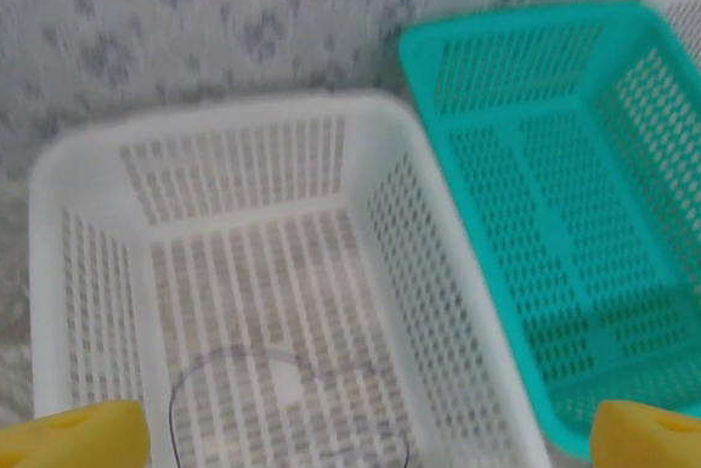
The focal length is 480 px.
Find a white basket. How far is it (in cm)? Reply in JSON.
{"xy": [289, 226], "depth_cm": 41.5}
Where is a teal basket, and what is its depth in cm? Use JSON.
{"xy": [589, 150], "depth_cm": 49.7}
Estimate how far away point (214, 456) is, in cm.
33.7
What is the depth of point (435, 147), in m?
0.353
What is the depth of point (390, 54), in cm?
44.8
